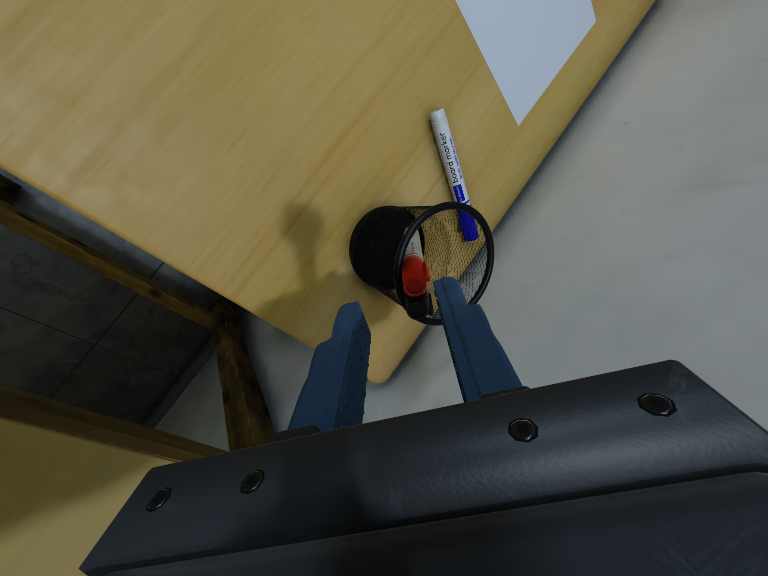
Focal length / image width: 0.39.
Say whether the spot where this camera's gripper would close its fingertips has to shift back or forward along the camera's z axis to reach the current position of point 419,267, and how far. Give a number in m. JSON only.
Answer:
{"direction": "forward", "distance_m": 0.059}

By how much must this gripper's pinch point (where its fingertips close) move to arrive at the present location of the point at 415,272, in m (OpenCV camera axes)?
(0.012, -0.019, 0.049)

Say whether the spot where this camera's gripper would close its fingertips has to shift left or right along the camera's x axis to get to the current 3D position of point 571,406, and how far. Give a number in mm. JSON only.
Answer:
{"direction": "right", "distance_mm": 24}

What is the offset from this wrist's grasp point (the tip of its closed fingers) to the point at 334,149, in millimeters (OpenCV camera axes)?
(-50, -128, 123)

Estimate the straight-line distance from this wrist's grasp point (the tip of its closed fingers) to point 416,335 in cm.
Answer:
23.0

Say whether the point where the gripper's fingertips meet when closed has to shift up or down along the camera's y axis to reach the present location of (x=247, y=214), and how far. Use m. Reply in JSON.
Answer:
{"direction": "up", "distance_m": 0.068}

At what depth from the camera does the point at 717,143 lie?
0.915 ft

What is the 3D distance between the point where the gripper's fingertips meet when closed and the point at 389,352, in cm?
21.9

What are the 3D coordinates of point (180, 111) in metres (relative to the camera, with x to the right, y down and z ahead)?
(-0.138, -0.120, 0.219)

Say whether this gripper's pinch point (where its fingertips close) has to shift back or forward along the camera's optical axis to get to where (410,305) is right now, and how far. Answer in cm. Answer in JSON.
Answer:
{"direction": "forward", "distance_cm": 5.3}

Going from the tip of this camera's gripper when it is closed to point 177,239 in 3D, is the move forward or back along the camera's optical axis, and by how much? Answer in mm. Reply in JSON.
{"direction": "forward", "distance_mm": 84}

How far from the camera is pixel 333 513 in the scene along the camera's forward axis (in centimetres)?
5.1

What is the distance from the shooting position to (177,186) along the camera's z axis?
0.228 m

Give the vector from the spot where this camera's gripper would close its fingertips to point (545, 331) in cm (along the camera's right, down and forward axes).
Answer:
(13.6, 2.9, 13.5)

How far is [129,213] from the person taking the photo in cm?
21.9

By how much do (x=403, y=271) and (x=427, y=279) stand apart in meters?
0.022

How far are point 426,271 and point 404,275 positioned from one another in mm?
14

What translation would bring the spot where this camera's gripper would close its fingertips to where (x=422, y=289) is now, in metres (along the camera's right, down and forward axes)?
(0.016, -0.009, 0.048)

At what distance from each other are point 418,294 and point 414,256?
0.126 feet

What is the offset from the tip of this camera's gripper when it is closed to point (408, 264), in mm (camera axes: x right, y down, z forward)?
(9, -26, 65)
